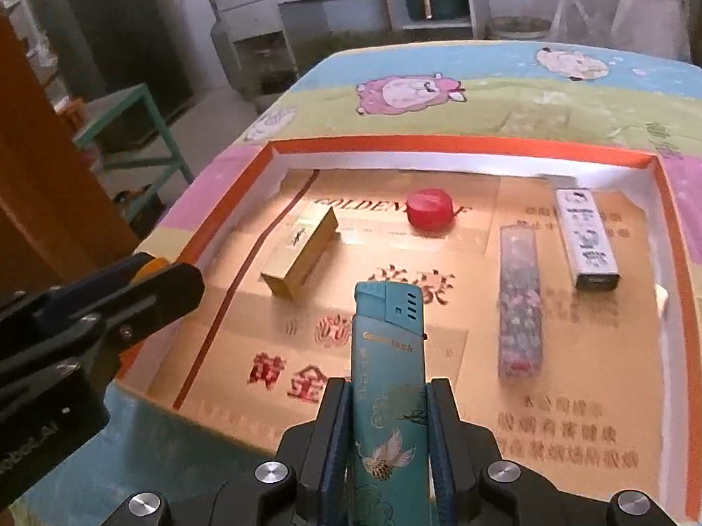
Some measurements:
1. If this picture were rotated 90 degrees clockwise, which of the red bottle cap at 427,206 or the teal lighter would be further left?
The teal lighter.
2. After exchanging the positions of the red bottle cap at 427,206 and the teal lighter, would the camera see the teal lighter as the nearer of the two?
No.
